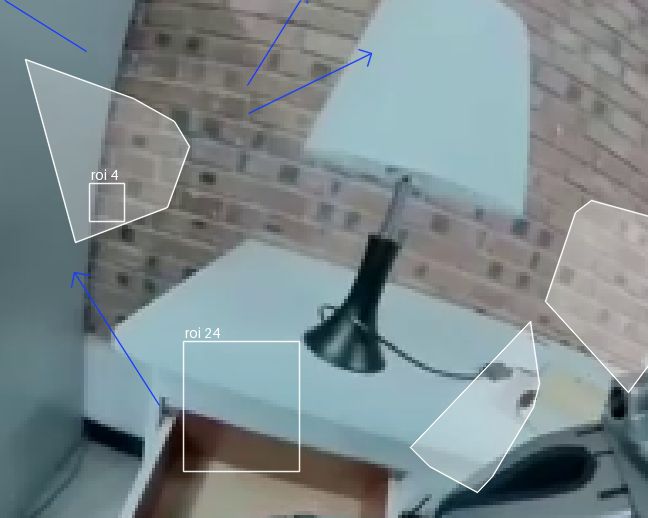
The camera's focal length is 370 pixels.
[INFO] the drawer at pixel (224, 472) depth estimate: 44.4 cm
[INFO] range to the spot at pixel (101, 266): 89.8 cm
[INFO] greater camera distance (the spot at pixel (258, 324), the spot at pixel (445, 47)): the spot at pixel (258, 324)
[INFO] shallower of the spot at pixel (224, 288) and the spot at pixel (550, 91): the spot at pixel (224, 288)
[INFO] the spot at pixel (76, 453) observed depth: 87.5 cm
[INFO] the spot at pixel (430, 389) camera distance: 40.2 cm
